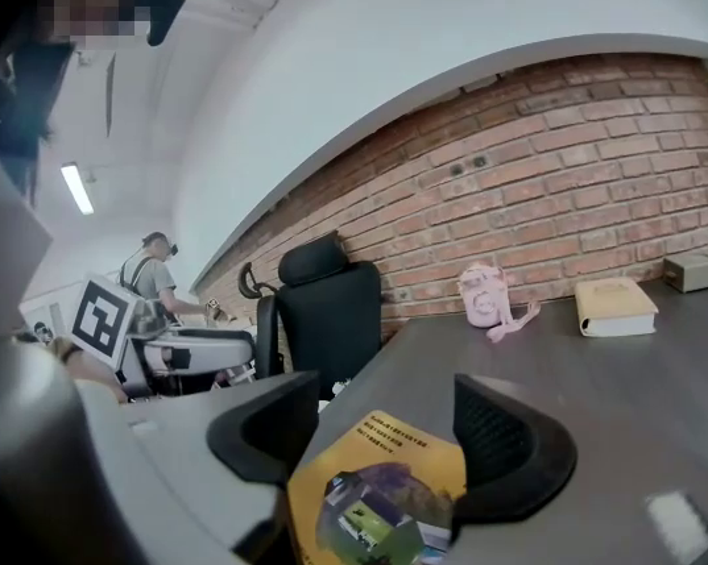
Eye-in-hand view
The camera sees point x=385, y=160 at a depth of 61.1 centimetres.
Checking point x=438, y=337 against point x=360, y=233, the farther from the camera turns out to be point x=360, y=233.
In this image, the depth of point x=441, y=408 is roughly 26.8 centimetres.
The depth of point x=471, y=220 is 50.0 centimetres.
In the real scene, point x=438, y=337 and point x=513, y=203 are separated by 42.9 centimetres, point to point.
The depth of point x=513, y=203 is 41.4 centimetres.
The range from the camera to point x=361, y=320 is 70.1 centimetres.
